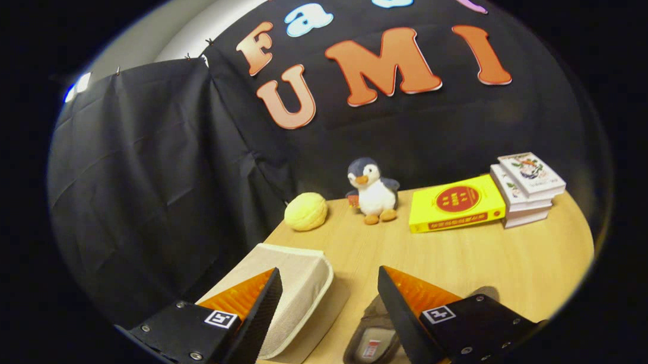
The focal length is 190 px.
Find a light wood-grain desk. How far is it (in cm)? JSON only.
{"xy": [477, 254], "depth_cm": 32.2}
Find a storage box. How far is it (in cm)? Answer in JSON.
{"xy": [300, 277], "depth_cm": 27.2}
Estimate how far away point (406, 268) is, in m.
0.392
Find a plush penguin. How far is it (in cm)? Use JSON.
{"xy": [373, 190], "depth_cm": 58.5}
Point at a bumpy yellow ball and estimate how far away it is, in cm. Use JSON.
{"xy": [306, 211], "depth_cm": 65.6}
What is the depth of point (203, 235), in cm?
79.1
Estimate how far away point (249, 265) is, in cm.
35.2
